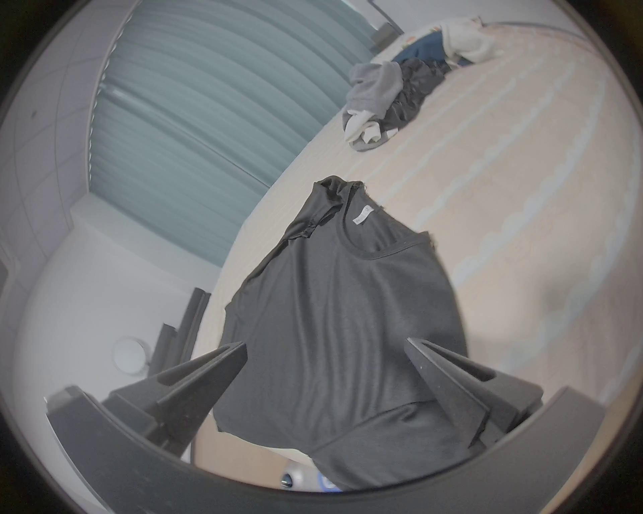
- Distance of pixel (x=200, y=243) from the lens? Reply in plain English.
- Close to 212.7 centimeters.
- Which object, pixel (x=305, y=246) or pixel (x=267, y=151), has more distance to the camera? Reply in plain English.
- Looks like pixel (x=267, y=151).
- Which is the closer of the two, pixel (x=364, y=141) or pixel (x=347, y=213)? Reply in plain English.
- Pixel (x=347, y=213) is closest.
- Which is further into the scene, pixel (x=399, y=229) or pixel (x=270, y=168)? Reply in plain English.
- Pixel (x=270, y=168) is further away.
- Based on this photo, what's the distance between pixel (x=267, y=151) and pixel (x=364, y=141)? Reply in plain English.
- 138.6 centimeters
